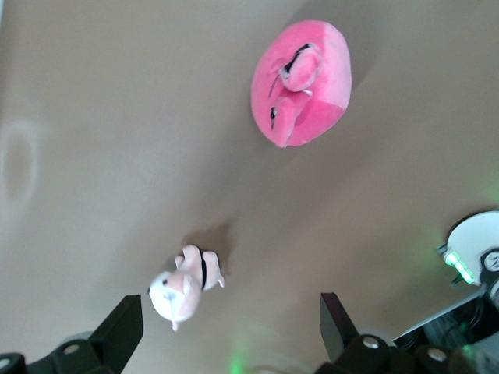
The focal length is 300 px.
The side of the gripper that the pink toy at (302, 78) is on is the right.
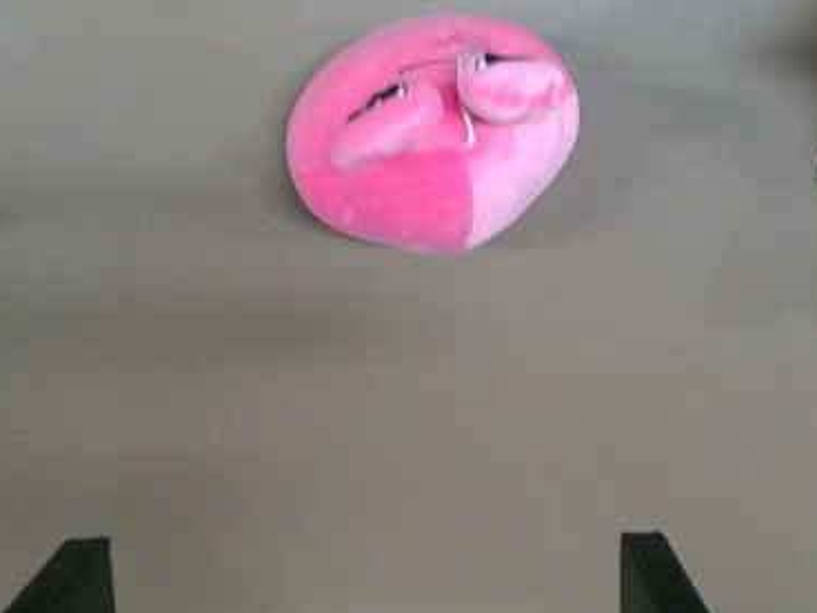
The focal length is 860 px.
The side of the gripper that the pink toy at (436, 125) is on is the right.
